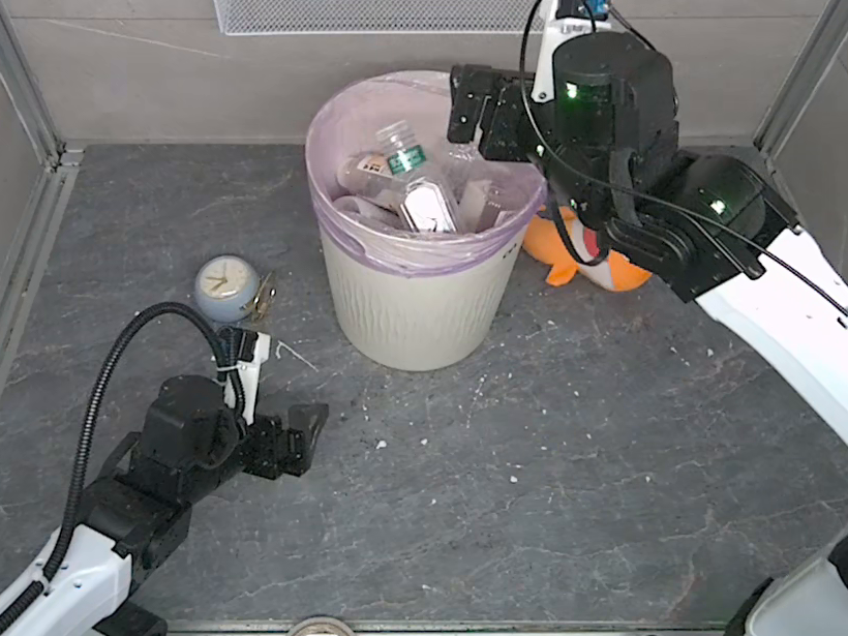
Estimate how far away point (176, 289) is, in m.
1.049
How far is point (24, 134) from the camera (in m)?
1.209
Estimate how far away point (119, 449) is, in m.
0.653
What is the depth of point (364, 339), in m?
0.989
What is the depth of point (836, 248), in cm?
110.3
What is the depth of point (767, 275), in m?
0.437
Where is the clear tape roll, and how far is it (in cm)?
(306, 623), 77.3 cm
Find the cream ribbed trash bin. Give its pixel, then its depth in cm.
(452, 314), 85.2 cm
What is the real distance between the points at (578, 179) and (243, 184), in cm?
76.5
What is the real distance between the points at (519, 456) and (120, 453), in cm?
47.5
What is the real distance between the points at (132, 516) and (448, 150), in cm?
51.9
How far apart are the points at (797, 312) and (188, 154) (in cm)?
96.2
